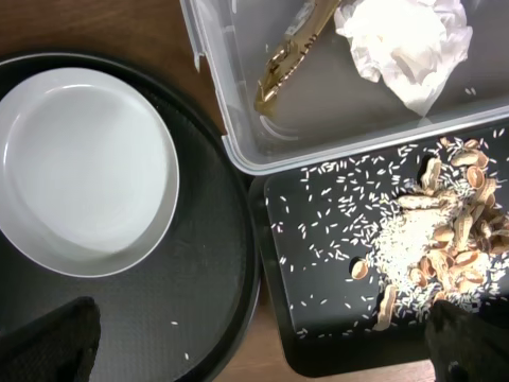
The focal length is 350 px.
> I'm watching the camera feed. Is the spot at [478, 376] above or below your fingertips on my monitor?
Below
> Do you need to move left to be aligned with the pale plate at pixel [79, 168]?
Yes
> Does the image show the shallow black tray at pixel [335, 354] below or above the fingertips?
Below
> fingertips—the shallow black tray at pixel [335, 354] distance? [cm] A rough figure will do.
26
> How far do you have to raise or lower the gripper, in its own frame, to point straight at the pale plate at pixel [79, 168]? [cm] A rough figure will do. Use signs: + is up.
-4
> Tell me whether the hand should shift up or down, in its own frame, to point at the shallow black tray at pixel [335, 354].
down
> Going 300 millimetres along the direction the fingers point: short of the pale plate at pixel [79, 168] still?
No
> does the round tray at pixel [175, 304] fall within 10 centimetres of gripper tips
No
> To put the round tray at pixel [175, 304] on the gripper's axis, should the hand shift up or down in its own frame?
down
